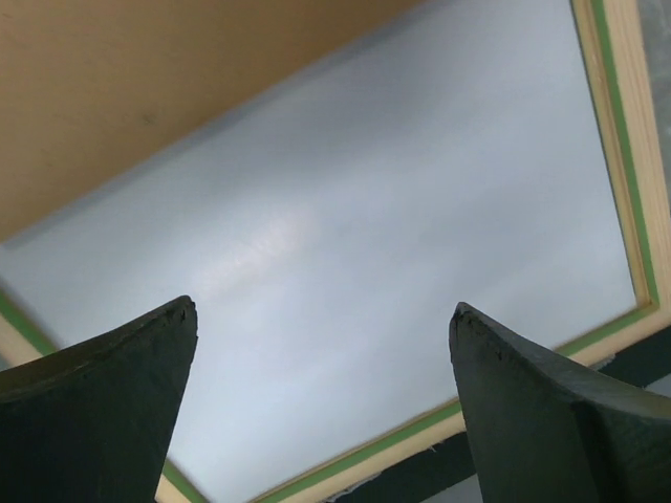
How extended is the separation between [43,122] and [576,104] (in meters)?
0.245

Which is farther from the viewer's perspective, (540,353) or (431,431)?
(431,431)

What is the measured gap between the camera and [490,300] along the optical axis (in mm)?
263

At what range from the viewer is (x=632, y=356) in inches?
11.79

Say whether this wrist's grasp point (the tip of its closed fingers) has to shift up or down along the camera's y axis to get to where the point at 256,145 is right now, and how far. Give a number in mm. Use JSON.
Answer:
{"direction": "up", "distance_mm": 69}

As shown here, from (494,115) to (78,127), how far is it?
190 mm

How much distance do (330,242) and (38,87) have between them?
14.3 cm

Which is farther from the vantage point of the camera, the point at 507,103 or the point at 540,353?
the point at 507,103

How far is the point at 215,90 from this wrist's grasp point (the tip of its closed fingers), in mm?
102

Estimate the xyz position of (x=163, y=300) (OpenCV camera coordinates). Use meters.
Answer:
(-0.091, 0.026, 0.239)

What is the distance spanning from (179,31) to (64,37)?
0.042m

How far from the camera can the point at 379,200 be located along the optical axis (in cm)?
23.5

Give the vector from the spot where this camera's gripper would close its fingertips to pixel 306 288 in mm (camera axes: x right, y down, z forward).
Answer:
(-12, 2, 99)

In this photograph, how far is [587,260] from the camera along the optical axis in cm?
26.1

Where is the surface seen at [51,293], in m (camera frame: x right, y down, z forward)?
(-0.142, 0.021, 0.227)

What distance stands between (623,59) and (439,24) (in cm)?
8.7

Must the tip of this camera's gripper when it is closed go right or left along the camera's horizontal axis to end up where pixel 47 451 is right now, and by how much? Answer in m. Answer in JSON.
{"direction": "left", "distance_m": 0.043}

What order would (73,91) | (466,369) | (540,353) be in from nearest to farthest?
(540,353), (466,369), (73,91)

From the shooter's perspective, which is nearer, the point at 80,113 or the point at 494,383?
the point at 494,383

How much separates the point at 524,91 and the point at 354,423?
213 mm

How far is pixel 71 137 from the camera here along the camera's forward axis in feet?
0.604

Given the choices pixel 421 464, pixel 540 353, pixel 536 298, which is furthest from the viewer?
pixel 421 464

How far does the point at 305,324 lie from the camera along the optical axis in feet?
0.840

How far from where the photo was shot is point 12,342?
0.706ft

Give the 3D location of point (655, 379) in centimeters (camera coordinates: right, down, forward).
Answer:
(22.7, 9.1, 31.4)

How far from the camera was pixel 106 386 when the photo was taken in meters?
0.092

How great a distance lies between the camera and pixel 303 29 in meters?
0.182
